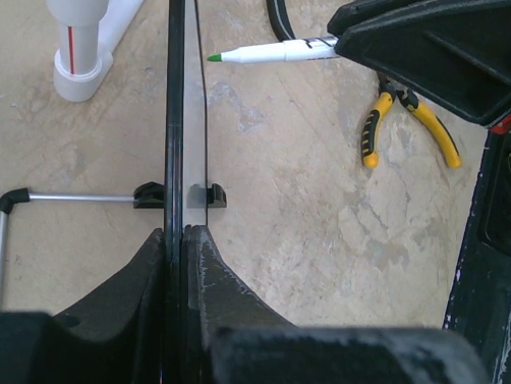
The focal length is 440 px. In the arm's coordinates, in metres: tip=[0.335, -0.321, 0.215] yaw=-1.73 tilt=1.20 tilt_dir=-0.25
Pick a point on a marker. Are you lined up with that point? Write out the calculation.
Marker: pixel (299, 50)
Going straight down, the gripper lands at: (130, 279)
Offset right in the image ≈ 0.054 m
Offset up in the image ≈ 0.088 m
Image right, in the arm's axes = (cos(yaw), sin(yaw)) = (cos(-1.73), sin(-1.73)) = (-0.159, -0.987)
Image up, in the arm's axes = (-sin(yaw), cos(yaw)) = (0.987, -0.159)
Move = offset right × image right + offset up × image up = 0.054 × (-0.159, -0.987) + 0.088 × (0.987, -0.159) = (0.078, -0.067) m
Target = tip + move = (0.335, -0.321) + (0.078, -0.067) = (0.413, -0.388) m
Length of the move = √(0.078² + (-0.067)²) = 0.103 m
Lined up (within 0.02 m)? 0.103 ≥ 0.02, so no
